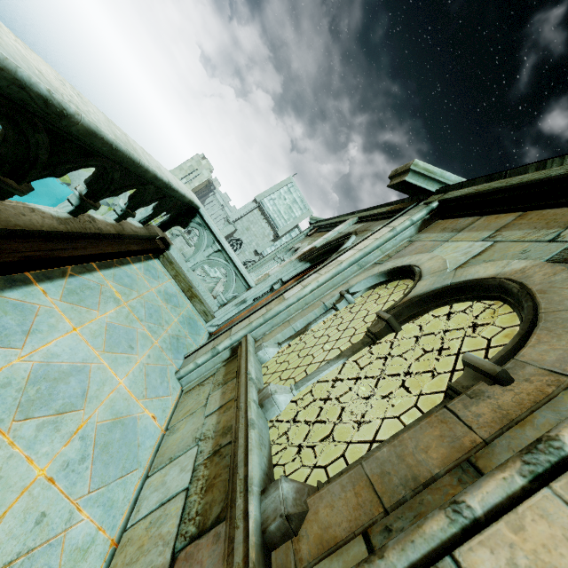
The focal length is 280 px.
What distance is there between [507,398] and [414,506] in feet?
1.80

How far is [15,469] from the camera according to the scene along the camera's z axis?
1.48 m

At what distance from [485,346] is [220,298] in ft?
32.2

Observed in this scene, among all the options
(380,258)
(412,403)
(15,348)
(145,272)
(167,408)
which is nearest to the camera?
(15,348)

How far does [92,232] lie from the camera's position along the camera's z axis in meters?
3.07

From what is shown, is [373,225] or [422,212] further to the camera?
[373,225]

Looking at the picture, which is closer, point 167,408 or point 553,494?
point 553,494

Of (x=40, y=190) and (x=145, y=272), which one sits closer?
(x=145, y=272)

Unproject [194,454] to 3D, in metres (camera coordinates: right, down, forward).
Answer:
(-0.64, 1.23, 2.05)

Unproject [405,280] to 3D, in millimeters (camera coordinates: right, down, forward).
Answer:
(1195, -31, 2801)

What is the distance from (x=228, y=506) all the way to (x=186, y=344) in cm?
327

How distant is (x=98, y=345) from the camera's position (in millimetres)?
2598

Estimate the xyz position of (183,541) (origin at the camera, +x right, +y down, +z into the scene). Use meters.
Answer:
(-0.51, 1.30, 1.43)

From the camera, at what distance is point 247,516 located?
1182mm

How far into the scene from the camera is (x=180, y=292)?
221 inches

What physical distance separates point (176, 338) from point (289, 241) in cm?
687

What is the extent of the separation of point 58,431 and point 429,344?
39.0 ft

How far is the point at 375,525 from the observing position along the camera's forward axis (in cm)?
100

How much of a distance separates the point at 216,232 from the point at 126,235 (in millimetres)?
2042

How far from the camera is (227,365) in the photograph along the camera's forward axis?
3.29m

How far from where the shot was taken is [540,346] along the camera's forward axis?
4.03 ft

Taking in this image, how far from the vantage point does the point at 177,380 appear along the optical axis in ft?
11.4

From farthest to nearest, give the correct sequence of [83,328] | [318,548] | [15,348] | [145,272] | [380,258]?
[145,272] → [380,258] → [83,328] → [15,348] → [318,548]
